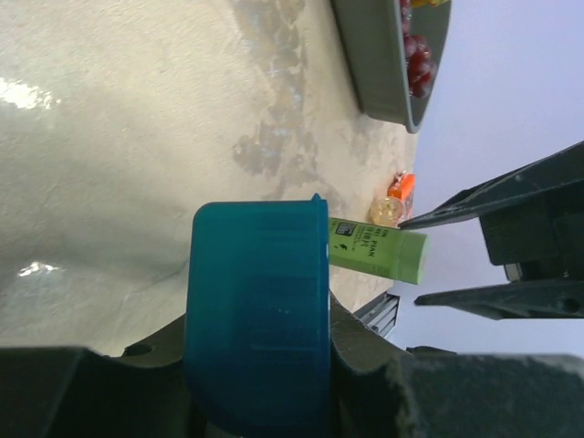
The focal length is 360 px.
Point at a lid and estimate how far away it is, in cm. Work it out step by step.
Location: (258, 337)
Edge pixels: (186, 318), (328, 316)
Size in the image = √((328 − 186)² + (318 − 316)²) = 142 px
Real size ≈ 2.8 cm
Depth = focal length × real size ÷ size in the image = 360 × 2.8 ÷ 142 = 7.1 cm
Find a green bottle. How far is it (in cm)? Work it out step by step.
Location: (390, 253)
Edge pixels: (370, 273), (379, 226)
Size in the image = √((379 − 370)² + (273 − 226)²) = 48 px
Real size ≈ 4.6 cm
Depth = focal length × real size ÷ size in the image = 360 × 4.6 ÷ 48 = 34.5 cm
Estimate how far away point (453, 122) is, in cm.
77.3
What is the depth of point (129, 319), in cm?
17.9
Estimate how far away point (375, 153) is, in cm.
50.4
